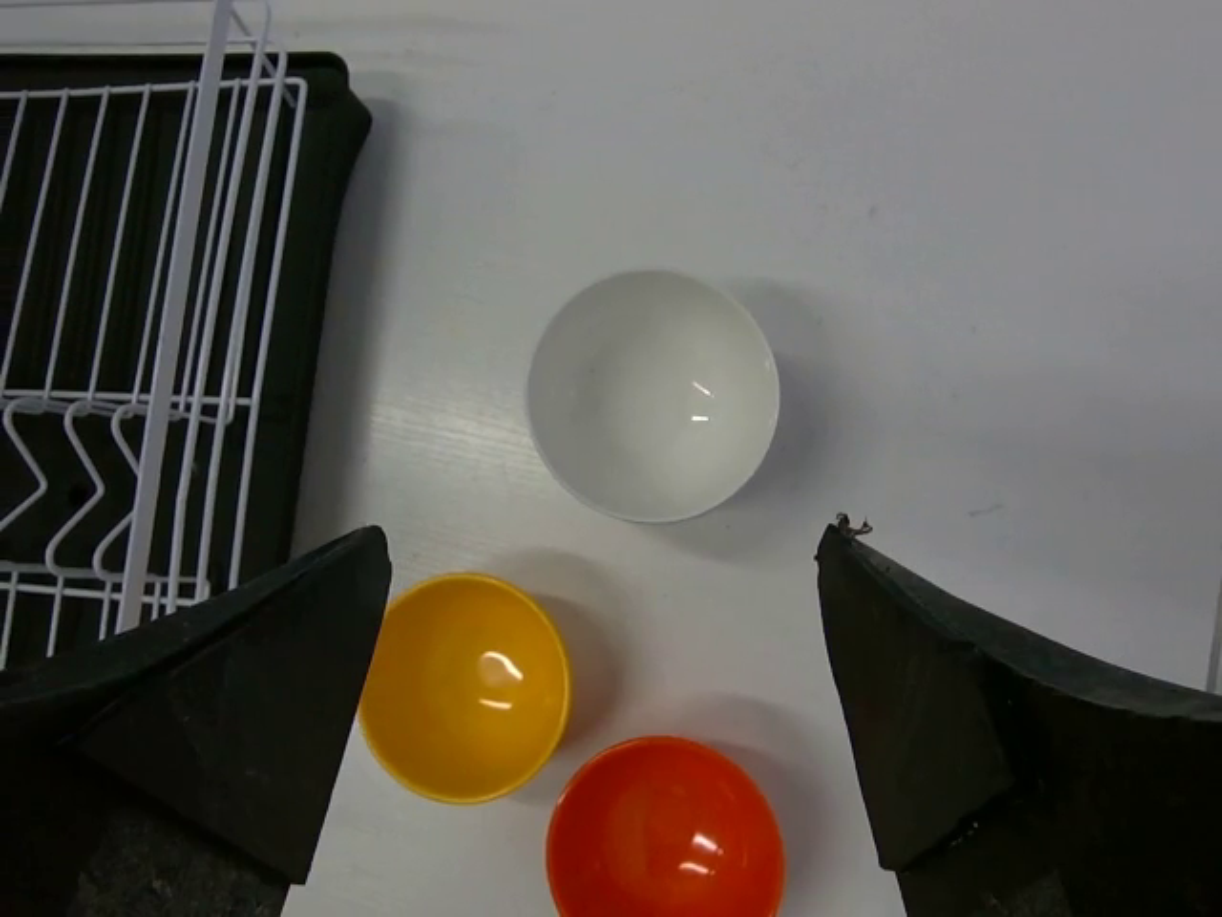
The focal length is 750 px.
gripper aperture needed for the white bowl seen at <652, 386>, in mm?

~117 millimeters.

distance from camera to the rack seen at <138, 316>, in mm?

~428 millimeters.

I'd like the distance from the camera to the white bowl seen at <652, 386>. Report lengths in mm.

~406 millimeters.

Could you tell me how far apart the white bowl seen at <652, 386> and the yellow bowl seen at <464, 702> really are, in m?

~0.199 meters.

